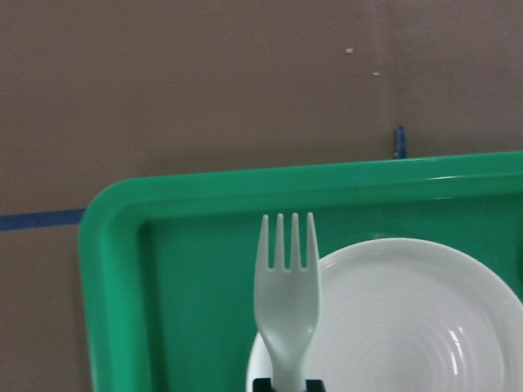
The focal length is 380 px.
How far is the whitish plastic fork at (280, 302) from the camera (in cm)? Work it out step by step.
Real size ≈ 2.6 cm
Endpoints: (253, 302), (319, 302)
Size in the image = 319 - 253 = 66 px
Distance = focal length · real size / size in the image = 380 · 2.6 / 66 = 15.0 cm
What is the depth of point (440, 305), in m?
0.250
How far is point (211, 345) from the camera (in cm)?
25.3
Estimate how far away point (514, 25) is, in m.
0.271
